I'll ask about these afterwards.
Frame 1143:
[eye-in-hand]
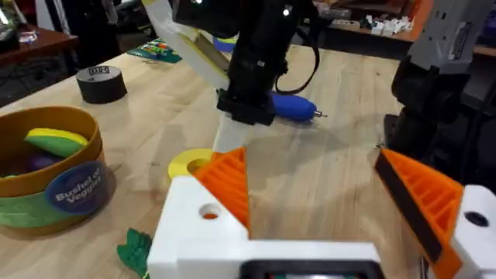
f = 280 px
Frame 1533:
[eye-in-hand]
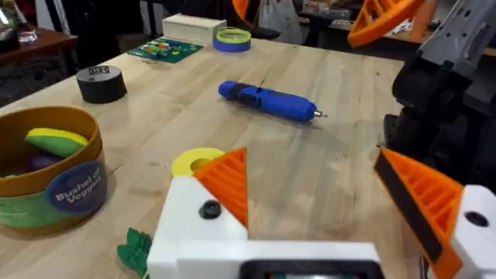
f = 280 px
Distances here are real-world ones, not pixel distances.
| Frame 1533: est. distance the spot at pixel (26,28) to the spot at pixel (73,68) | 1.294 metres |
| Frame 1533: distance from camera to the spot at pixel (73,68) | 2.453 metres |
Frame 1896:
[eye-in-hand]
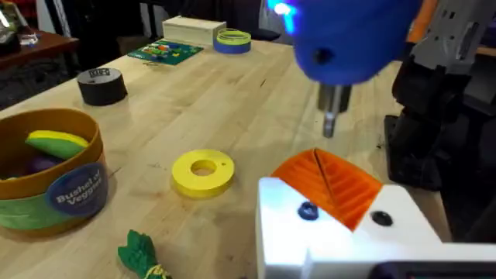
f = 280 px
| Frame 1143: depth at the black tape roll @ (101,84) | 0.551 metres |
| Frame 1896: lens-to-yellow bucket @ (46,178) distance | 0.271 metres |
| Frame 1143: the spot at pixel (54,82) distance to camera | 2.710 metres |
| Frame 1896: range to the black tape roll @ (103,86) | 0.554 metres |
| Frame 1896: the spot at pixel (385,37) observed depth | 0.077 metres |
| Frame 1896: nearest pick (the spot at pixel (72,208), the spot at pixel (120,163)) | the spot at pixel (72,208) |
